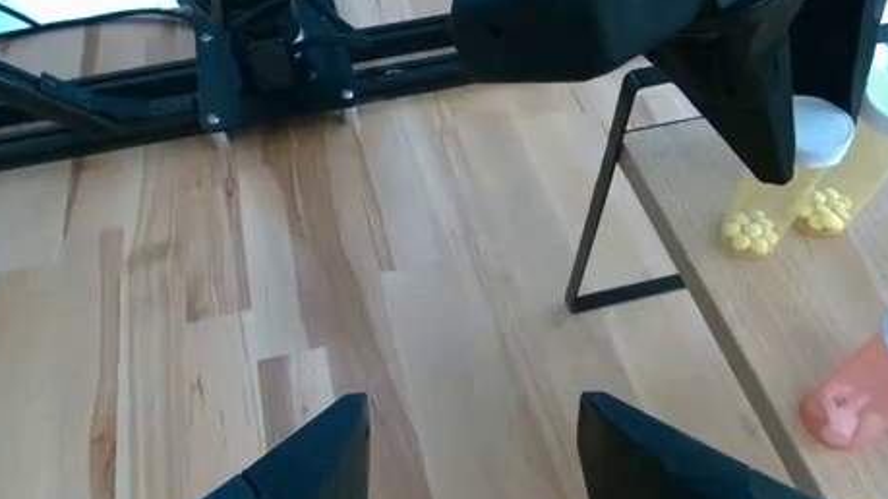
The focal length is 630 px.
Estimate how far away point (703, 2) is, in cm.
15.7
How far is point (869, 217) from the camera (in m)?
0.261
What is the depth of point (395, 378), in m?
0.389
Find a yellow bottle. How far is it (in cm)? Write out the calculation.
Position in the image: (767, 204)
Opposite edges: (731, 252), (833, 106)
Apparent size = √((833 - 731)² + (252 - 106)²) = 178 px
Real size ≈ 6.3 cm
Distance from the camera = focal length · real size / apparent size = 630 · 6.3 / 178 = 22.3 cm
